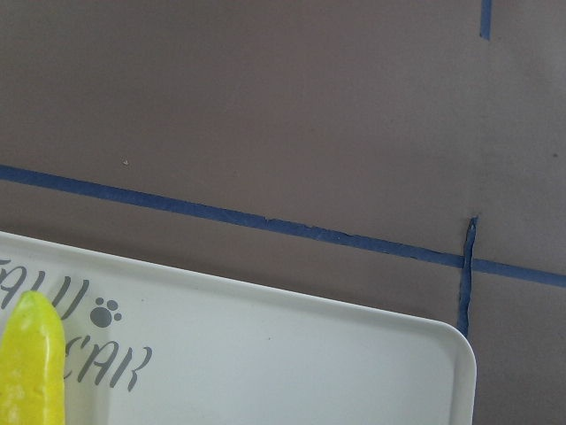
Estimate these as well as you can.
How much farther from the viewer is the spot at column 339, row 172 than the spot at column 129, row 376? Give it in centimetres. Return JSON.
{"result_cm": 5.2}
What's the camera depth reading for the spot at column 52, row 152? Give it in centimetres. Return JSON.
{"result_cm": 29.0}
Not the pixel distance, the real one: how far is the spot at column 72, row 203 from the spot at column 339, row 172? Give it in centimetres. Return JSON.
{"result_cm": 19.7}
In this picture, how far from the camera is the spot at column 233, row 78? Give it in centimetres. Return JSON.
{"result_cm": 32.3}
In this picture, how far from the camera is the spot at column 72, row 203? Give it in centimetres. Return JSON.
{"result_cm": 28.6}
